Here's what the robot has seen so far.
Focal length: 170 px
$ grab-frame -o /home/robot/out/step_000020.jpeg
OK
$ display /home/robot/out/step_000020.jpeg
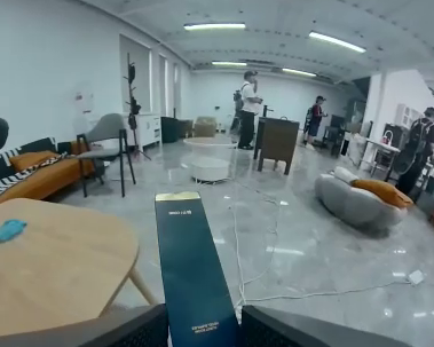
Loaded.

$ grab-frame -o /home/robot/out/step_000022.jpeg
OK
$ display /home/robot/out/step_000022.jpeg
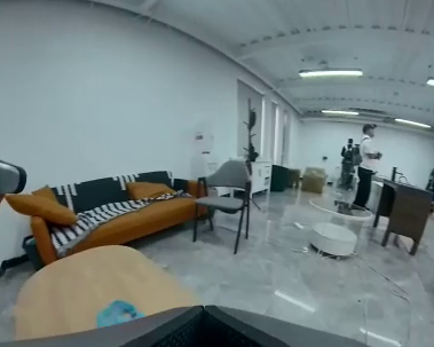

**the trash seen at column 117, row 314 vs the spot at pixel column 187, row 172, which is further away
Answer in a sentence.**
For the trash seen at column 117, row 314 versus the spot at pixel column 187, row 172, the deeper object is the spot at pixel column 187, row 172.

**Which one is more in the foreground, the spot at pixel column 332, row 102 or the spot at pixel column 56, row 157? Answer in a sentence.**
In the comparison between the spot at pixel column 332, row 102 and the spot at pixel column 56, row 157, the closer to the camera is the spot at pixel column 56, row 157.

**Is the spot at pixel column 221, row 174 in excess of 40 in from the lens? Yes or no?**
Yes

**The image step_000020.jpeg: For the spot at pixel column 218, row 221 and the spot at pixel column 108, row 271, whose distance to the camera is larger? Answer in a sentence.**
Given the spot at pixel column 218, row 221 and the spot at pixel column 108, row 271, the farther one from the lens is the spot at pixel column 218, row 221.

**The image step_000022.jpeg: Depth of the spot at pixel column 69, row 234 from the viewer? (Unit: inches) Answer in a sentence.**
Along the camera's viewing axis, the spot at pixel column 69, row 234 is 37.3 in out.

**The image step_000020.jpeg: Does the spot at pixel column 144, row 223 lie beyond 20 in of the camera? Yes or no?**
Yes

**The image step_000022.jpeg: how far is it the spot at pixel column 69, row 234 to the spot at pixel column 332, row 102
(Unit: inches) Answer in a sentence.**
The actual distance between the spot at pixel column 69, row 234 and the spot at pixel column 332, row 102 is close to 268.4 in.

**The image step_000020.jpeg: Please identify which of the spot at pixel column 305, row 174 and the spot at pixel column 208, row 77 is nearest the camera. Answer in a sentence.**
Between the spot at pixel column 305, row 174 and the spot at pixel column 208, row 77, the lens is nearest to the spot at pixel column 305, row 174.

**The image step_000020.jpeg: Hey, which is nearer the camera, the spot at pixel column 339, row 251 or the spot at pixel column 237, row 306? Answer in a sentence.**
Of the spot at pixel column 237, row 306 and the spot at pixel column 339, row 251, the one nearer the lens is the spot at pixel column 237, row 306.

